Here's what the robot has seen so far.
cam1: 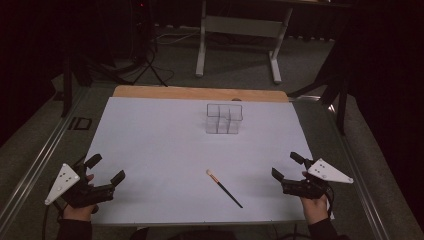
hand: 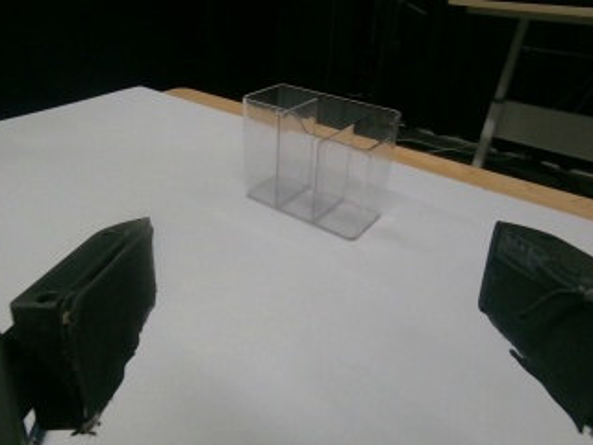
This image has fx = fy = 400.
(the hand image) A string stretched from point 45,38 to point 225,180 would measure 94.2 cm.
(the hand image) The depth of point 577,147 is 150.6 cm.
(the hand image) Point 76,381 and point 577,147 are 181.3 cm apart.
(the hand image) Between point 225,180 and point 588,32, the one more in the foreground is point 225,180.
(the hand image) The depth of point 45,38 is 102.7 cm.
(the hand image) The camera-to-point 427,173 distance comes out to 47.5 cm.
